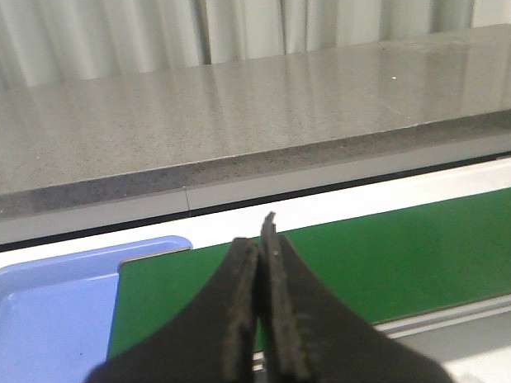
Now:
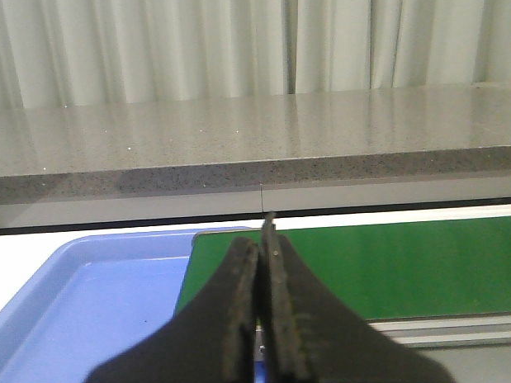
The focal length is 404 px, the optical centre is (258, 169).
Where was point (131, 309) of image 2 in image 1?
[65, 344]
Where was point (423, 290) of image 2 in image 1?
hidden
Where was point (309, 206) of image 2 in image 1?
[234, 200]
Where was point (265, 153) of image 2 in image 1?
[184, 154]
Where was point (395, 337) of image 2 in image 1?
hidden
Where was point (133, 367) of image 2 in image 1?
on the gripper
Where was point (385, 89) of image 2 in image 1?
[300, 54]
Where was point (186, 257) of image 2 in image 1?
[116, 274]
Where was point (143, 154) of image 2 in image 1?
[54, 165]
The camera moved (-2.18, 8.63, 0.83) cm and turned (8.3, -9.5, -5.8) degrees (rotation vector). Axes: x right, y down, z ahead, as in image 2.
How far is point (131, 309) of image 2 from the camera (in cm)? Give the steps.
In image 1: (65, 344)
Lens distortion: small
Without the rotation = (65, 344) rotated by (-8.3, 9.5, 5.8) degrees = (112, 386)
Parallax in y = 386 − 309 = 77 px
Pixels from centre = 386 − 169 = 217 px
Depth = (focal length × move down − pixels from centre × move ahead) ÷ parallax = (404 × 8.63 − 217 × 0.83) ÷ 77 = (3486.52 − 180.11) ÷ 77 = 3306.41 ÷ 77 = 42.9 cm
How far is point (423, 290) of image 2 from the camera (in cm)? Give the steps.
In image 1: hidden, so can't triangulate
Estimated depth ≈ 33.2 cm
